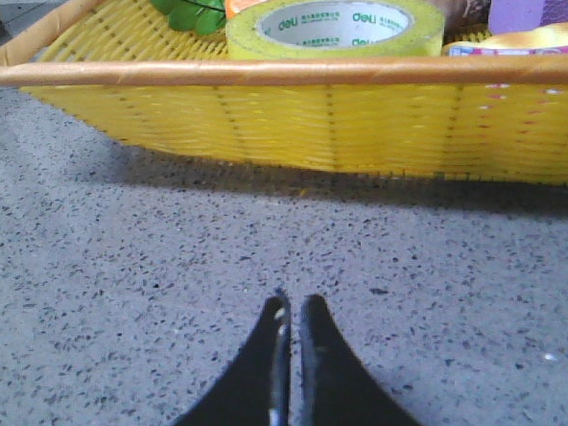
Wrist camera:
<question>In a horizontally flipped copy of this image, which side of the purple block at (523,6) would the tape at (320,24) be on, left or right?</question>
<answer>right</answer>
<question>After trading the spots of the purple block at (523,6) and the tape at (320,24), which way would the purple block at (523,6) have moved in the picture, left or right?</question>
<answer>left</answer>
<question>With the camera turning leftward, would whatever is at the centre of the current view leave the shot later or earlier than the yellow basket at (468,118)?</question>
<answer>later</answer>
